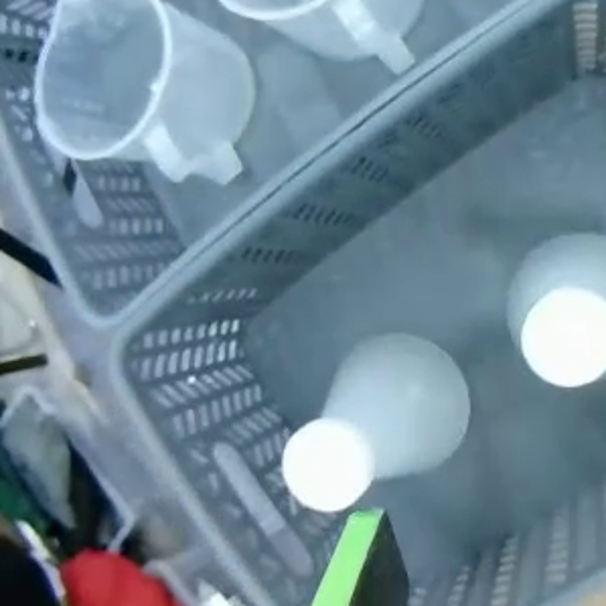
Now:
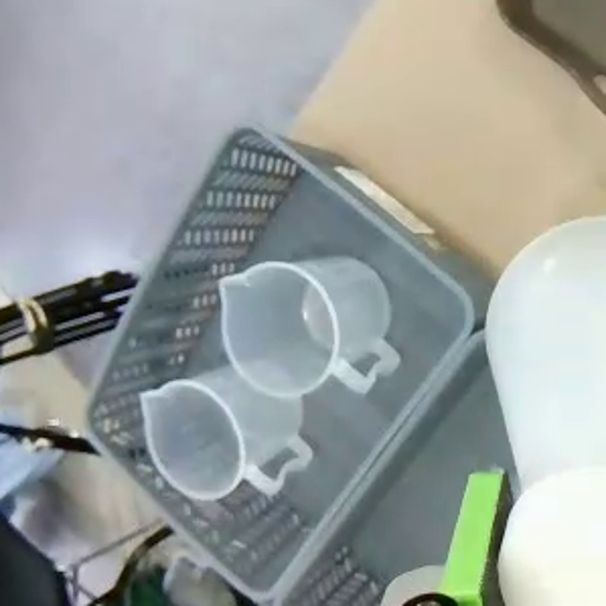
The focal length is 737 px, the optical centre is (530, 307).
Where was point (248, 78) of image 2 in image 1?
out of view
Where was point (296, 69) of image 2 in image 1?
out of view
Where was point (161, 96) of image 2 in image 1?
out of view
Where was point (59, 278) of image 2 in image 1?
hidden
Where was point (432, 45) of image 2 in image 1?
out of view
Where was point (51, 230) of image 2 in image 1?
hidden
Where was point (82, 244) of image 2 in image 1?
hidden
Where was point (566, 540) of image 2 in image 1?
out of view
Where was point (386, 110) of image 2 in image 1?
out of view
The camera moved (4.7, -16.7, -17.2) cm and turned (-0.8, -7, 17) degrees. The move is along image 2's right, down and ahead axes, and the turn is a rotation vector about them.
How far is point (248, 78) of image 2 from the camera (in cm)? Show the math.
Match in image 1: out of view, so can't triangulate
Estimated depth ~ 157.5 cm
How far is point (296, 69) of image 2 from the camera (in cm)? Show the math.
Match in image 1: out of view, so can't triangulate
Estimated depth ~ 155.1 cm
